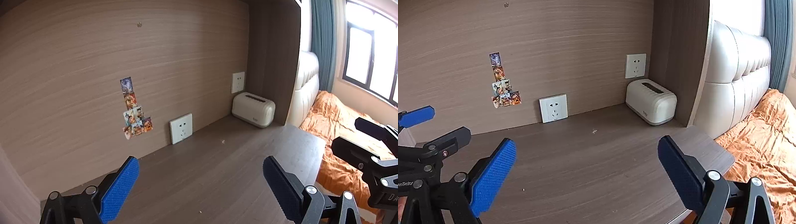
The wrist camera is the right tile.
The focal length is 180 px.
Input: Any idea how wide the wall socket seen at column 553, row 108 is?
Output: Something like 87 mm.
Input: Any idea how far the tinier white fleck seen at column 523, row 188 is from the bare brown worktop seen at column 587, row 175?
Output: The distance is about 147 mm.
